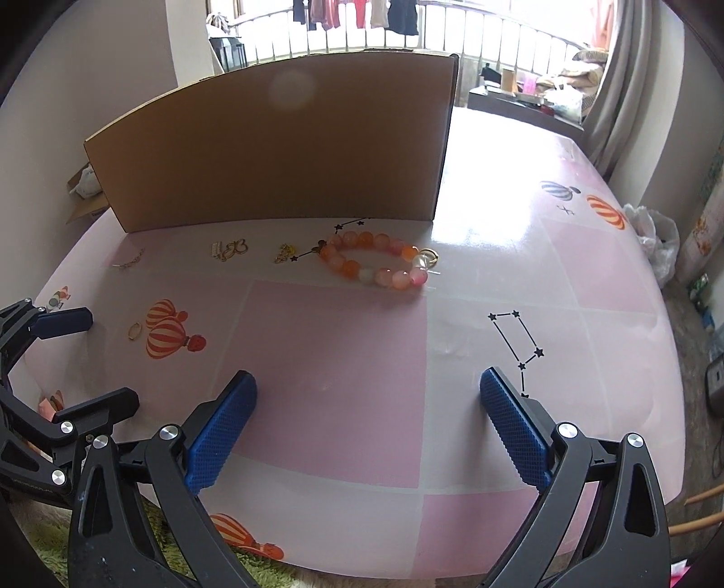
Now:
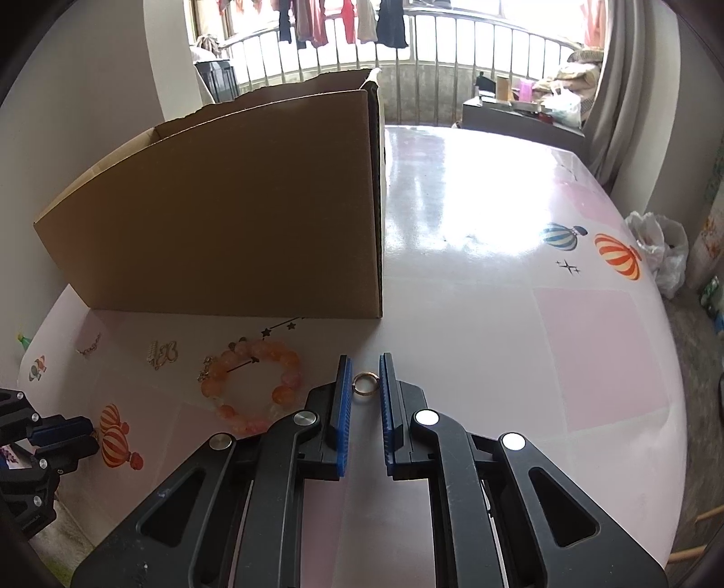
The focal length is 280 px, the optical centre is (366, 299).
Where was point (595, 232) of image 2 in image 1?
[587, 193]
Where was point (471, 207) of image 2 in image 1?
[488, 162]
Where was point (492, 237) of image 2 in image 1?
[505, 183]
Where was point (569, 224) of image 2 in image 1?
[566, 184]
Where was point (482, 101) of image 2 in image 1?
[487, 90]
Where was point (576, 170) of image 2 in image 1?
[574, 152]
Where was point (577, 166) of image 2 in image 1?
[576, 150]
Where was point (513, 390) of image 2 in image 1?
[535, 273]
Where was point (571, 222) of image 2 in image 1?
[567, 184]
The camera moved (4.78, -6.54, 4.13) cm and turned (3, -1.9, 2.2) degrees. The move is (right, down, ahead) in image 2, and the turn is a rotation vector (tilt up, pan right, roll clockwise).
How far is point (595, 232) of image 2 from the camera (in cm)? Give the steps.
Same point in image 1: (587, 193)
Lens distortion: too large to triangulate
Depth ≈ 22.3 cm
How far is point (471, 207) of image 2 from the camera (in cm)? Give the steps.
Same point in image 1: (488, 162)
Lens distortion: too large to triangulate
Depth ≈ 24.7 cm
